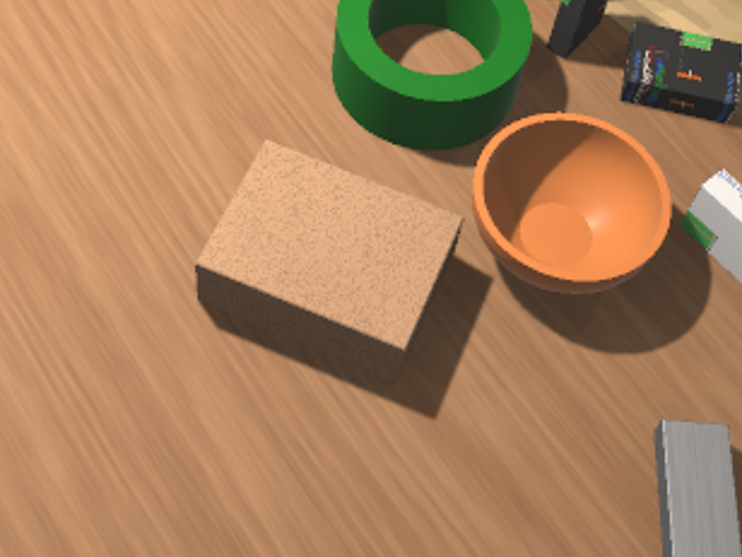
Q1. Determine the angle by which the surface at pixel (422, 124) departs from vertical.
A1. 0°.

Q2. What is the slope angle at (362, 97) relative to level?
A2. 90°.

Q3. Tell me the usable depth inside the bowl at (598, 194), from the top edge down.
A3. 42 mm.

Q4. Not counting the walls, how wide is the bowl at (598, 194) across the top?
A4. 95 mm.

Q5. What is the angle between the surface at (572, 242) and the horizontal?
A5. 0°.

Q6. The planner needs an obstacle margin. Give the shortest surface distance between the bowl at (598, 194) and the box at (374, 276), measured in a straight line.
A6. 7 mm.

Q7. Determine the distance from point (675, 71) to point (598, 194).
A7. 97 mm.

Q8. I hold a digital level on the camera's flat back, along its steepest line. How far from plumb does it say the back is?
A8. 61°.

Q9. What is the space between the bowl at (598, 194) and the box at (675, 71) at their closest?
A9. 56 mm.

